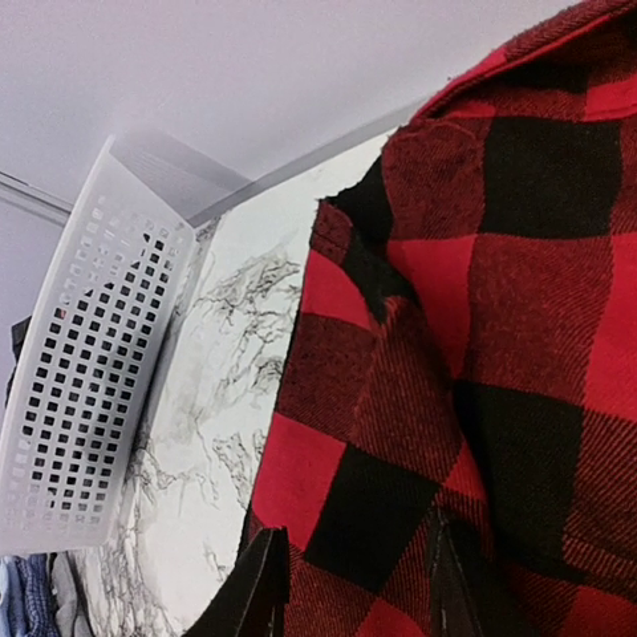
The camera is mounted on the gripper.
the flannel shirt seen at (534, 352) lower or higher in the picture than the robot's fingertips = higher
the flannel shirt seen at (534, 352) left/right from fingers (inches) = right by 1.5
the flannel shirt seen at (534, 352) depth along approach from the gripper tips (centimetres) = 1.5
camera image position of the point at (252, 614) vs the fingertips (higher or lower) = lower
